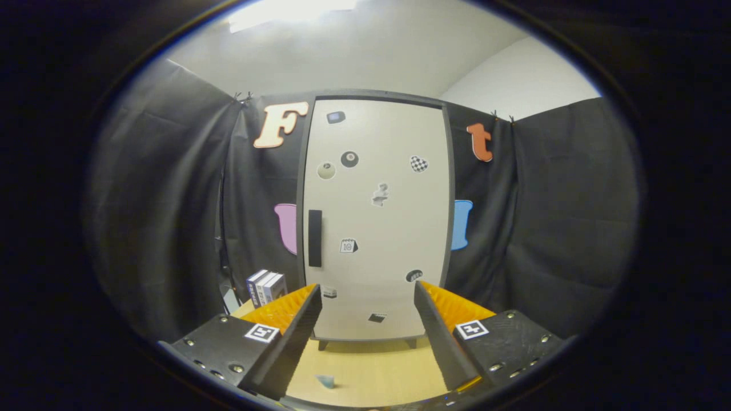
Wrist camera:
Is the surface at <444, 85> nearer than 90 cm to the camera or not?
Nope.
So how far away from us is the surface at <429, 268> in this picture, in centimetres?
I'd say 45.9 cm.
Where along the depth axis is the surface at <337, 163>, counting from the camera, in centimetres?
About 41.9 cm from the camera.
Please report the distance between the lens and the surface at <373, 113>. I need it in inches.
Its depth is about 16.7 in.
